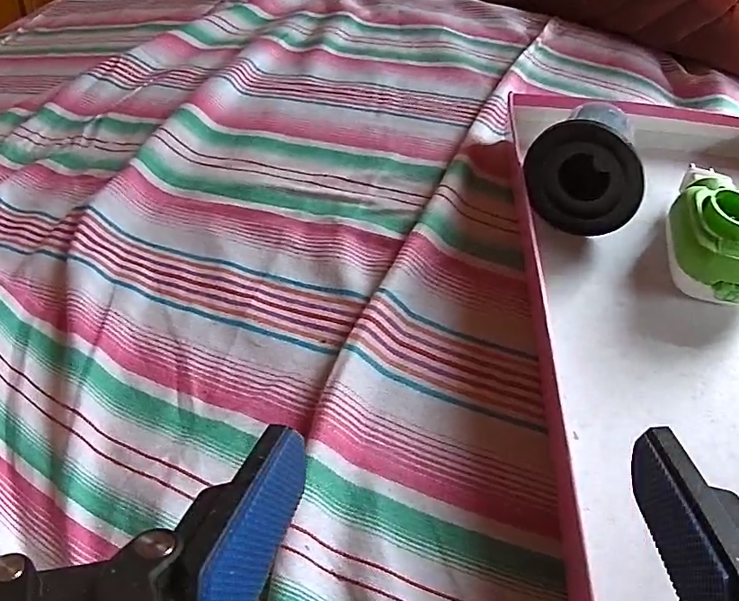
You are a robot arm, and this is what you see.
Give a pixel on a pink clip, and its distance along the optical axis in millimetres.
No pink clip in view, so I can't say.
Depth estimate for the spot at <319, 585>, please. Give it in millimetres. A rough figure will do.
163 mm.
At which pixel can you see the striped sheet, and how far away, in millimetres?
<182, 231>, 287 mm
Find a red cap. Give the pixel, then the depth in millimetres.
This photo doesn't show any red cap.
